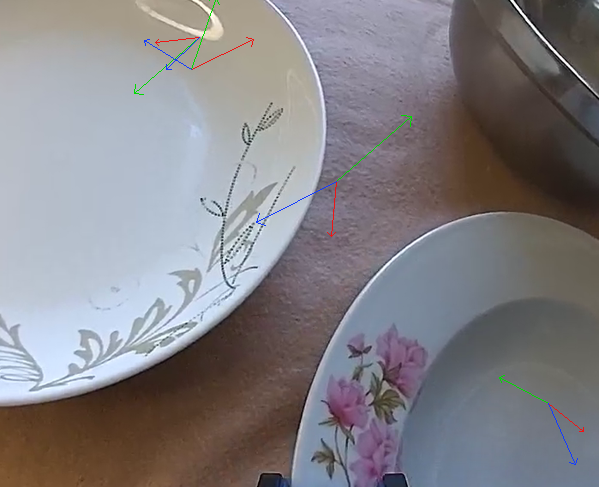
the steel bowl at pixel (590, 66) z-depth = 22 cm
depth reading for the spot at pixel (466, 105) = 22 cm
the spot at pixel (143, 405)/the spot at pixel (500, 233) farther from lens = the spot at pixel (500, 233)
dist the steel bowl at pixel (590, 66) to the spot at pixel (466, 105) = 7 cm
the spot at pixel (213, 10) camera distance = 19 cm
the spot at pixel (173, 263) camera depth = 16 cm
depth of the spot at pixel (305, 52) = 17 cm
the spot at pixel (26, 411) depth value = 13 cm
